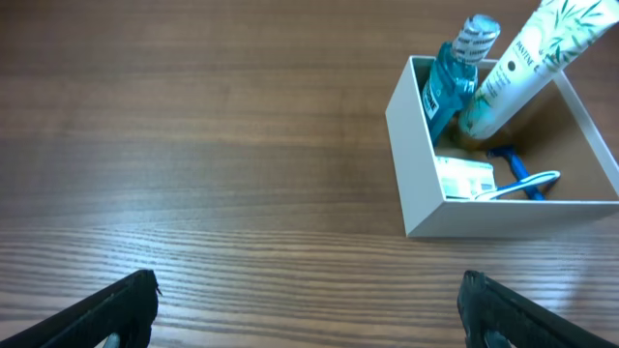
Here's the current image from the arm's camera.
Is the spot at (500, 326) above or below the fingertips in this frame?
below
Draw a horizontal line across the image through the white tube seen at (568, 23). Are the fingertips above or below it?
below
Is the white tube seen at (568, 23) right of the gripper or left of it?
right
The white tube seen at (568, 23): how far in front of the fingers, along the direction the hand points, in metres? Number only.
0.233
